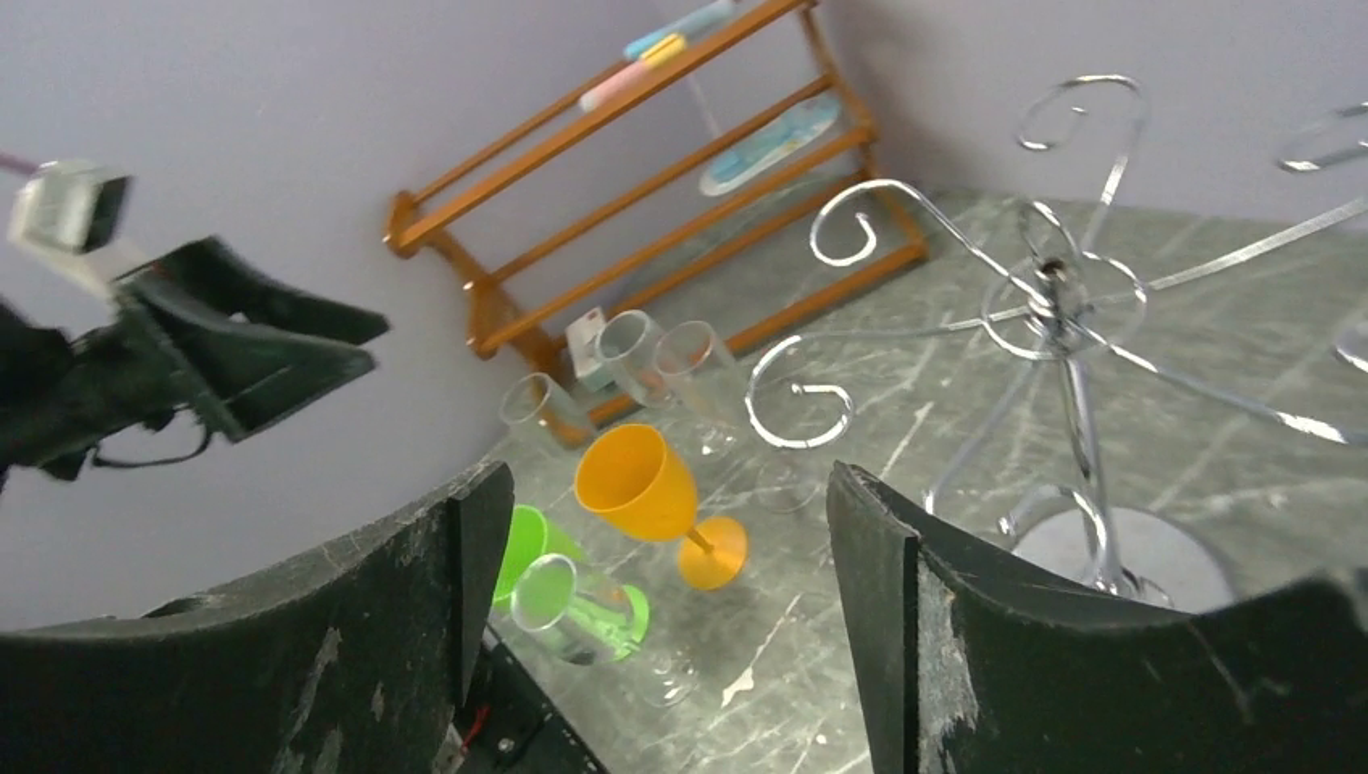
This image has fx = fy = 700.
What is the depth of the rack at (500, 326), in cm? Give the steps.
Actual span ~ 49.4 cm
Edge pixels: (467, 295), (839, 74)
Span in pixels = sqrt((839 - 467)**2 + (295 - 74)**2) = 433 px
Distance = focal length * actual span / span in pixels = 700 * 49.4 / 433 = 79.9 cm
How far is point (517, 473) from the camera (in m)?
0.883
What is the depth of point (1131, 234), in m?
0.655
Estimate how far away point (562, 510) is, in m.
0.803
